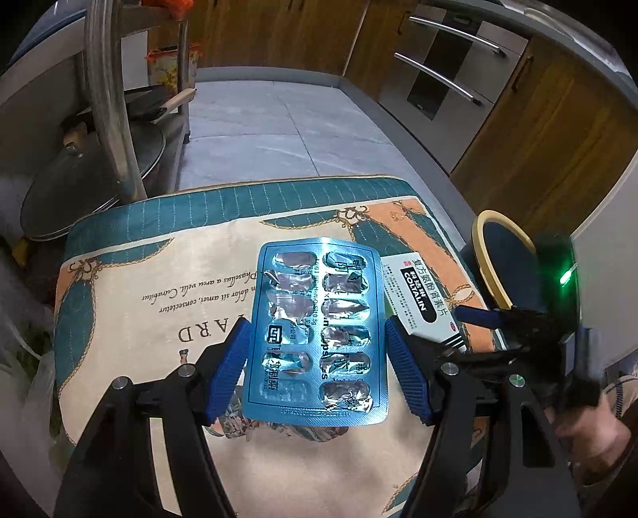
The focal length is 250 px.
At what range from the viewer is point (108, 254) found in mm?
187

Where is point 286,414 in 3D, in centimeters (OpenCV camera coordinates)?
(-1.3, 6.8, 9.2)

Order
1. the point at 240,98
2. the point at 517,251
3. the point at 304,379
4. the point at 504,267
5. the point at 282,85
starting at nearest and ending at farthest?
the point at 304,379 < the point at 517,251 < the point at 504,267 < the point at 240,98 < the point at 282,85

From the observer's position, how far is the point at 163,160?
17.40 inches

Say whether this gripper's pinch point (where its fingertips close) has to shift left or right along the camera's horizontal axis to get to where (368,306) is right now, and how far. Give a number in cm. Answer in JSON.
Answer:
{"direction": "right", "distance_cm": 2.6}

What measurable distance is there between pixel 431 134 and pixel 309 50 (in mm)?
946

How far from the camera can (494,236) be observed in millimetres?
385

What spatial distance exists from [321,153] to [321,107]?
1.534ft

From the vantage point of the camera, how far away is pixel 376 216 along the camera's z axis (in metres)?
0.31

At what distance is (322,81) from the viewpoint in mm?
1253

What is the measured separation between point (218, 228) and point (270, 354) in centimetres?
17.5

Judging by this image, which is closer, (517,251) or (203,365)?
(203,365)

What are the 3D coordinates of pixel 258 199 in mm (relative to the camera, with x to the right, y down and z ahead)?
(-67, -72, 275)

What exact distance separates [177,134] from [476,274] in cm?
73.7

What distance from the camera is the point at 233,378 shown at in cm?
8.6

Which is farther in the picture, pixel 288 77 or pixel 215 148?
pixel 288 77

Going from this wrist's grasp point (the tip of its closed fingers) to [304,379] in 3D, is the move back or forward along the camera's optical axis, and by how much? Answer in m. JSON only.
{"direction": "back", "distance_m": 0.031}

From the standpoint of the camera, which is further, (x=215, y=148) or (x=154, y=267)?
(x=215, y=148)

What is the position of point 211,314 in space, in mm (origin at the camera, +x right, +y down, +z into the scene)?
(-89, 46, 193)

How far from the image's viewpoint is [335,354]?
4.14 inches

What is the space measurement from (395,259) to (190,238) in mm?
216

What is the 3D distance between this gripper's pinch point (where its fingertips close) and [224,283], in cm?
11.7

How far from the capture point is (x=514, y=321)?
16.3 cm

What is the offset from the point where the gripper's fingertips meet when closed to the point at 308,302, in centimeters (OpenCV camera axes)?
(-0.3, -1.5, -1.3)

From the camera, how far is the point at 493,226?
1.211 feet

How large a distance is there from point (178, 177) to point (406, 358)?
705 millimetres

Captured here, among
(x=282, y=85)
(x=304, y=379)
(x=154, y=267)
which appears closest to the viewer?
(x=304, y=379)
